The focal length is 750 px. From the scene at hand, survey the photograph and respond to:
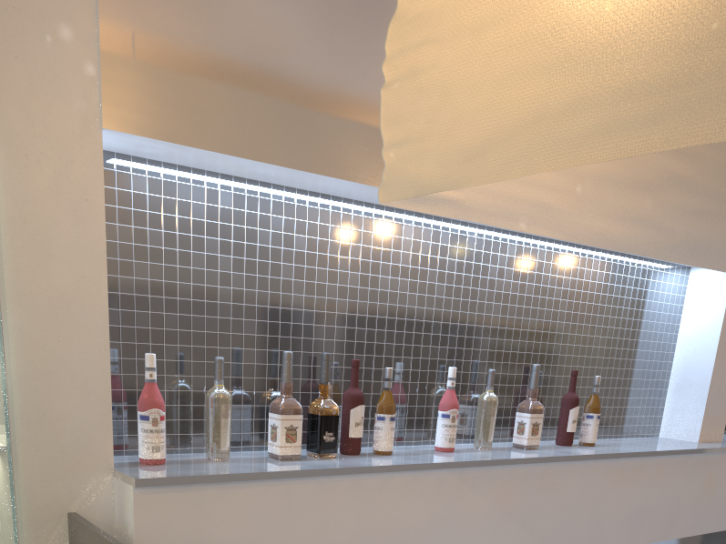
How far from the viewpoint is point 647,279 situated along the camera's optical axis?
2.20 meters

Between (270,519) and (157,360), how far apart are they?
1.13 ft

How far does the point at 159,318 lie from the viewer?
135 cm

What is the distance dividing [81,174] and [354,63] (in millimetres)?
508

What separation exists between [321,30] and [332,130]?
14cm

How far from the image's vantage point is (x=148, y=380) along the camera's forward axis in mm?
1236

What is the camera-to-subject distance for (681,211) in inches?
40.2

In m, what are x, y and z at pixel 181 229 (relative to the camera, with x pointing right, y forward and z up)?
(-0.31, 1.39, 0.06)

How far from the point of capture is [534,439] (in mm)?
1762

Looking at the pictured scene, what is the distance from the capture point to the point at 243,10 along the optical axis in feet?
4.39

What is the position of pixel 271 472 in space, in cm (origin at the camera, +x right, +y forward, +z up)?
(-15, 122, -31)

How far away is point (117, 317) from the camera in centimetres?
131

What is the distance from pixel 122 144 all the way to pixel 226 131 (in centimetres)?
16

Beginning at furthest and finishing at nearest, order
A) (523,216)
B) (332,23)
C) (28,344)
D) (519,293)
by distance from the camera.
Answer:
1. (519,293)
2. (332,23)
3. (28,344)
4. (523,216)

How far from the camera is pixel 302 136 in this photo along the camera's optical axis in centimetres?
139

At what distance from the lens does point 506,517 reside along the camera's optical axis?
158 centimetres

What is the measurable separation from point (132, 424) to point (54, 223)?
35cm

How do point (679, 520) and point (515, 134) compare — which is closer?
point (515, 134)

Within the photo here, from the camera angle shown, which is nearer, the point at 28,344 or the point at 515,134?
the point at 515,134

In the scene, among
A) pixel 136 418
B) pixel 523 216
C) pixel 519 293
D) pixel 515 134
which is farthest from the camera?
pixel 519 293

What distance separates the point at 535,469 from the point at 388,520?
42 centimetres

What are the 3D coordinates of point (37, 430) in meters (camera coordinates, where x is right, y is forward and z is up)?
(-0.48, 1.09, -0.22)

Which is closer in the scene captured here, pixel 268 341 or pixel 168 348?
pixel 168 348
